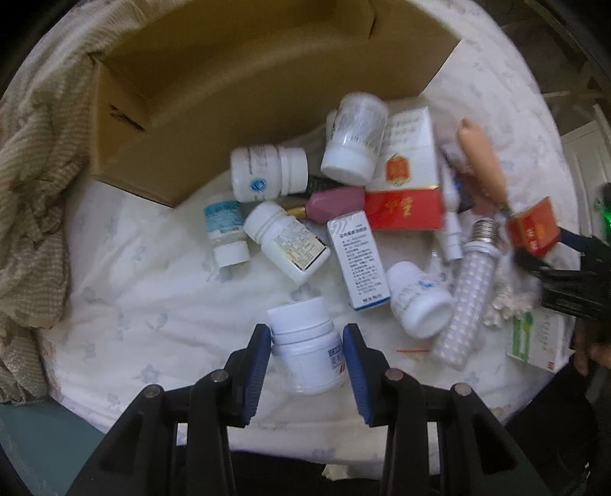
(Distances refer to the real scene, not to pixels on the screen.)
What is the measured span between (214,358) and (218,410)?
22.9cm

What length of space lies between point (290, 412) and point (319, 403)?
0.041 meters

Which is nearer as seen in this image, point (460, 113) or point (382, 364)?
point (382, 364)

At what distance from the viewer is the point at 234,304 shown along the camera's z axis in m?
0.267

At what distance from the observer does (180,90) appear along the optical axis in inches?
7.67

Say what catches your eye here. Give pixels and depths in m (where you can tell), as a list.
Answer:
- cardboard box [237,88]
- white pill bottle [305,345]: 0.106 m
- bed [133,305]: 0.262 m

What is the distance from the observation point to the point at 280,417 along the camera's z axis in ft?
0.882

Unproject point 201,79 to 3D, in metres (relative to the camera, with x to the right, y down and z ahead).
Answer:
(-0.129, -0.230, 0.197)

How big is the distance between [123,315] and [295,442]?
30.9cm

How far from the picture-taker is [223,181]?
0.832 ft

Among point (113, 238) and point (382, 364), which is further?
point (113, 238)

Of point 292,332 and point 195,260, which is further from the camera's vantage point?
point 195,260

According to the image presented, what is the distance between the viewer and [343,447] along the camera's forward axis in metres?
0.273

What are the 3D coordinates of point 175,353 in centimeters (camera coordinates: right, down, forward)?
(-17.5, 11.4, 26.3)

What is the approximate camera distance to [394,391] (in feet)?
0.229

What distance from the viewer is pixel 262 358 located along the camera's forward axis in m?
0.100

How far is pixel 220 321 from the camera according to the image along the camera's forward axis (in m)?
0.267

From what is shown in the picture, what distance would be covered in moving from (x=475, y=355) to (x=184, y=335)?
414 mm
